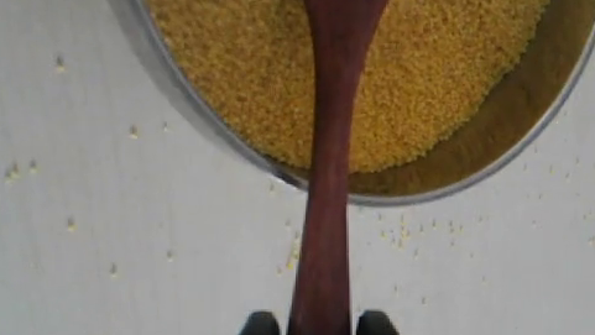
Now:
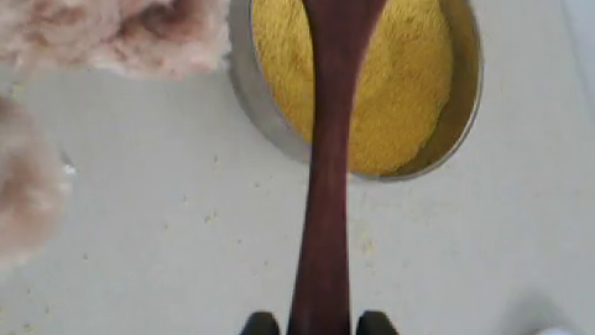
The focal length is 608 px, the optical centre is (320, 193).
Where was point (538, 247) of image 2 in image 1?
[562, 313]
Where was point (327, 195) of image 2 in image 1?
moved
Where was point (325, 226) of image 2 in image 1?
moved
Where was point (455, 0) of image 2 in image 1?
out of view
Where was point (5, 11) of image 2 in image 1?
out of view
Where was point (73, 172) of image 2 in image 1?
out of view
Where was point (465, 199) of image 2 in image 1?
[484, 224]
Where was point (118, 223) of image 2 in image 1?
out of view
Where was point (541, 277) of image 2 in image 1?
out of view
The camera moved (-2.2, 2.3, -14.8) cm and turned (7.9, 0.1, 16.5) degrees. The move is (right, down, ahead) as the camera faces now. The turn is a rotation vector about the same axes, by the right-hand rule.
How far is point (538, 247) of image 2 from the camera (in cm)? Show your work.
In image 1: (562, 313)
Lens distortion: small
Without the rotation = (562, 313) rotated by (-7.9, -0.1, -16.5) degrees = (605, 325)
Disparity in y = 325 - 247 = 78 px
Pixels from centre = 325 - 193 = 132 px
Depth = (focal length × move down - pixels from centre × move ahead) / disparity = (608 × 2.3 - 132 × (-14.8)) / 78 = (1398.4 - (-1953.6)) / 78 = 3352 / 78 = 43.0 cm
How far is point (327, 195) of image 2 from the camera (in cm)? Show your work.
In image 1: it moved, so can't triangulate
Depth by eye ≈ 10.5 cm
